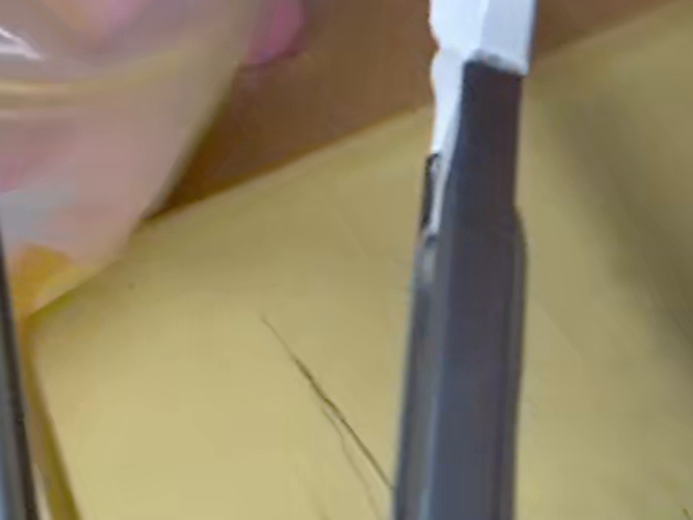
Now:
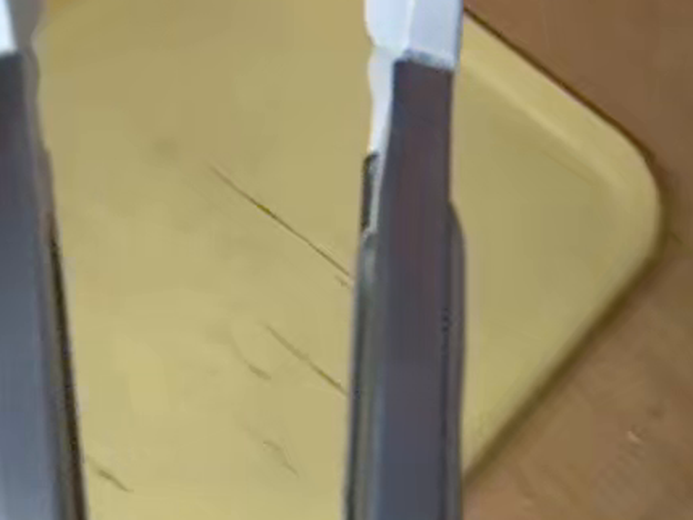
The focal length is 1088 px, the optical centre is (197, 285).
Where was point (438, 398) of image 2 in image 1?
moved
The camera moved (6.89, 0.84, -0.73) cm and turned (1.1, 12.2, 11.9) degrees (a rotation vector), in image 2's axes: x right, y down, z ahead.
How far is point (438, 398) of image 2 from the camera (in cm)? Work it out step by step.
Same point in image 1: it moved, so can't triangulate
Estimated depth ≈ 8.6 cm
